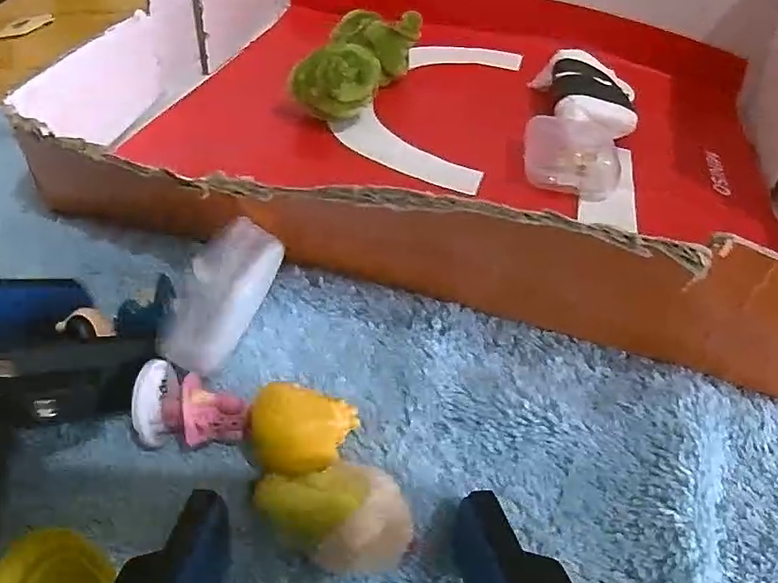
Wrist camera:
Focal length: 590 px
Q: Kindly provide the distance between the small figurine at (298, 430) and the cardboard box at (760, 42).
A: I get 29.3 centimetres.
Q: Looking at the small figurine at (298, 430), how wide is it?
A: The small figurine at (298, 430): about 2.0 centimetres.
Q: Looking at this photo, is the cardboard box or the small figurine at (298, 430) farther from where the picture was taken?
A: The cardboard box is further.
